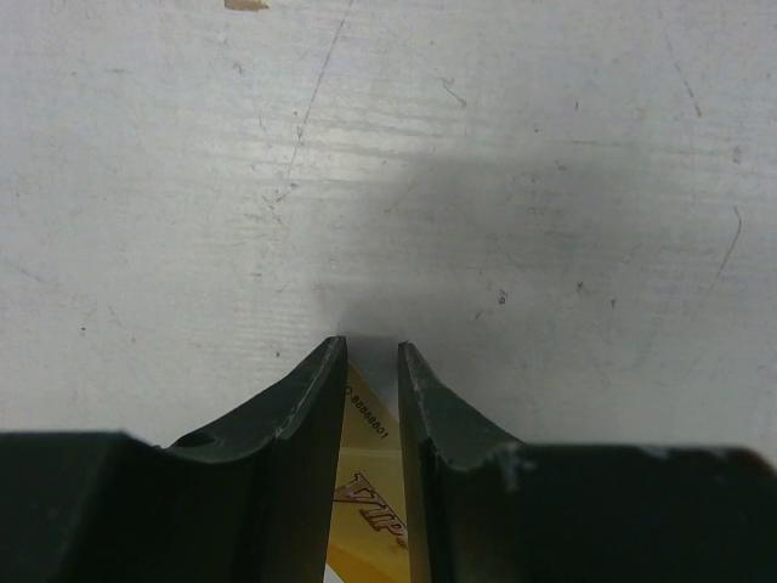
The estimated depth of the tan-gold credit card at pixel x=368, y=535 from the camera is 16.7 cm.
